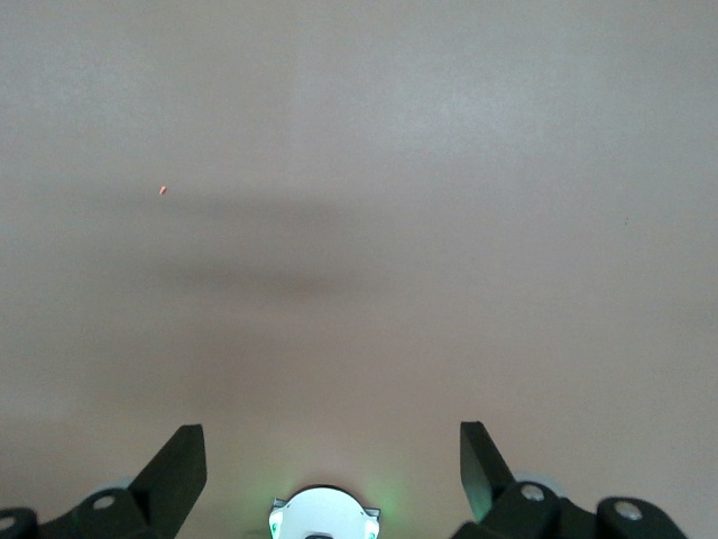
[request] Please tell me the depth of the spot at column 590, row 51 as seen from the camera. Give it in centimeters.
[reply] 54.2 centimeters
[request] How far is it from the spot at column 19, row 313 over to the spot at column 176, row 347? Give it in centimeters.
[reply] 25.3 centimeters
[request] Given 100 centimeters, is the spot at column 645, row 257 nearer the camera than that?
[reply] Yes
